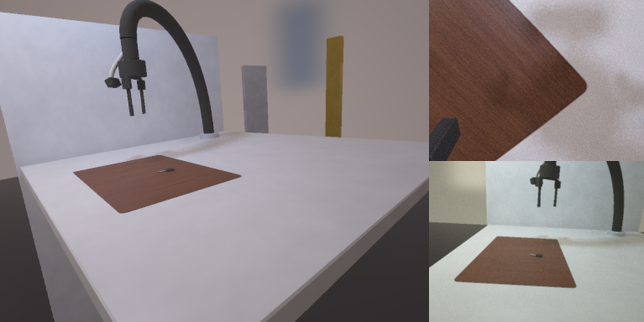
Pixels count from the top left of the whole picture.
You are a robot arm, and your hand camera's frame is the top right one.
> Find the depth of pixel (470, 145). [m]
Looks like 0.28 m.
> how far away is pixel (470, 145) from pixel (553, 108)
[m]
Just about 0.12 m.
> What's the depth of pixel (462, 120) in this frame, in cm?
Roughly 27 cm.
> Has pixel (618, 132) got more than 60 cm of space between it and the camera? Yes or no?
No
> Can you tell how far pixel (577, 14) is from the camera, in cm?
22 cm from the camera.
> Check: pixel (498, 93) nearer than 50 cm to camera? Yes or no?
Yes
